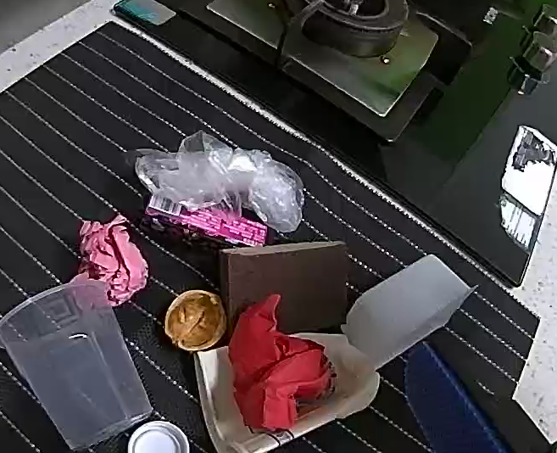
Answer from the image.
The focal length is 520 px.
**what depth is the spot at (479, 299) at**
About 365 mm

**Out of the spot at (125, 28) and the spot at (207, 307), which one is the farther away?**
The spot at (125, 28)

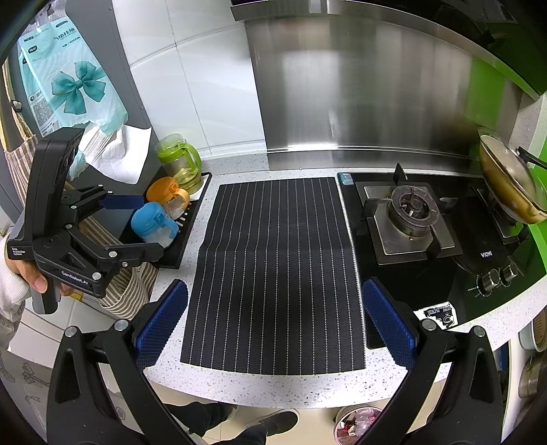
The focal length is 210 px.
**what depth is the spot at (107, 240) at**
About 281 mm

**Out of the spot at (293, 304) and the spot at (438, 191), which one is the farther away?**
The spot at (438, 191)

